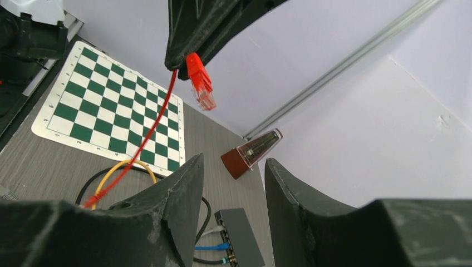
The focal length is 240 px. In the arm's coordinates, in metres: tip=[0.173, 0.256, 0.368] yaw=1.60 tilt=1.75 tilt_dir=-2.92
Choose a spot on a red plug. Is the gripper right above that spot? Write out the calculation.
Red plug: pixel (198, 76)
Going straight down, the gripper lands: below the picture
Error right in the picture: about -0.047 m
Error up in the picture: about 0.025 m
Picture right, in the arm's axes = (cos(yaw), sin(yaw)) = (cos(1.60), sin(1.60)) = (-0.029, 1.000)
Picture up, in the arm's axes = (-sin(yaw), cos(yaw)) = (-1.000, -0.029)
Move = error right * picture right + error up * picture up = -0.047 * (-0.029, 1.000) + 0.025 * (-1.000, -0.029) = (-0.024, -0.048) m
New position = tip + move = (0.173, 0.256) + (-0.024, -0.048) = (0.149, 0.208) m
Distance to move = sqrt((-0.024)^2 + (-0.048)^2) = 0.054 m
Lined up (within 0.02 m)? 0.054 >= 0.02, so no
